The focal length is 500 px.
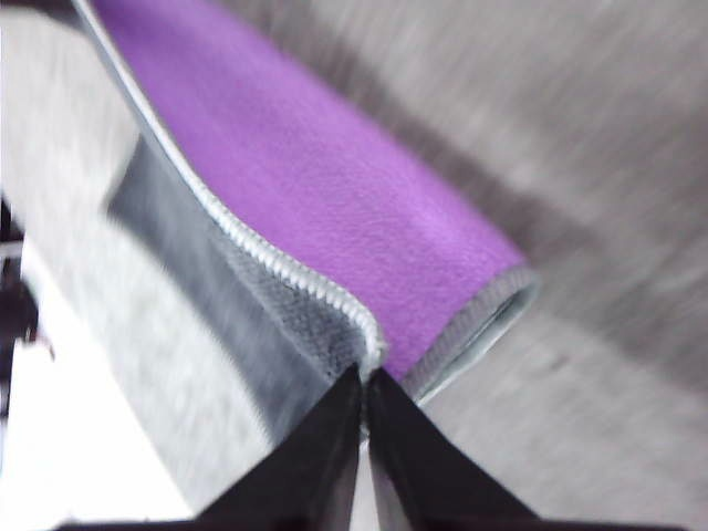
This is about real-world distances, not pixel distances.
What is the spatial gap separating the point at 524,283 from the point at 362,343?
1.94 inches

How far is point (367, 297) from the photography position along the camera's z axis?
0.157 meters

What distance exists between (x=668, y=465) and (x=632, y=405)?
0.017 metres

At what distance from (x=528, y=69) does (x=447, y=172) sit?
37 mm

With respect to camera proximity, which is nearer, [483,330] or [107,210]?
[483,330]

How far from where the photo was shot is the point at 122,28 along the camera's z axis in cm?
22.8

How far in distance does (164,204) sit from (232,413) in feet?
0.386

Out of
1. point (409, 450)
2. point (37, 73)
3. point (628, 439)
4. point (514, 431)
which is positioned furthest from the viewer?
point (37, 73)

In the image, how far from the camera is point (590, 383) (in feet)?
0.457

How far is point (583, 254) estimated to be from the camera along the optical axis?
0.445 ft

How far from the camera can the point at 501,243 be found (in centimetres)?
14.5

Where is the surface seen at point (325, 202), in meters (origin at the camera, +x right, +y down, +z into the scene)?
(-0.013, -0.021, 0.173)

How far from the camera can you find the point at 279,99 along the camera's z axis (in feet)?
0.615

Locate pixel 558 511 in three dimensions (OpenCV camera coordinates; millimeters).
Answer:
(58, 74, 151)

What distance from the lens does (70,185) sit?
37.9 cm

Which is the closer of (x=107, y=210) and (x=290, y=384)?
(x=290, y=384)

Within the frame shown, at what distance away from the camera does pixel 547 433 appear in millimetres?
150

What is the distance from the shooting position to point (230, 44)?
200 millimetres

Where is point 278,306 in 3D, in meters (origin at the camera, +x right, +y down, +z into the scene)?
(-0.027, 0.014, 0.161)

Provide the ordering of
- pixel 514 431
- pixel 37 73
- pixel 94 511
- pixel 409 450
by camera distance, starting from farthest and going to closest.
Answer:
pixel 94 511 → pixel 37 73 → pixel 514 431 → pixel 409 450

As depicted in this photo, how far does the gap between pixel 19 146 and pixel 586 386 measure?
50.2 cm

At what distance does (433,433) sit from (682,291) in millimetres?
76

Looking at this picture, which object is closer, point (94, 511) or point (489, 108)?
point (489, 108)
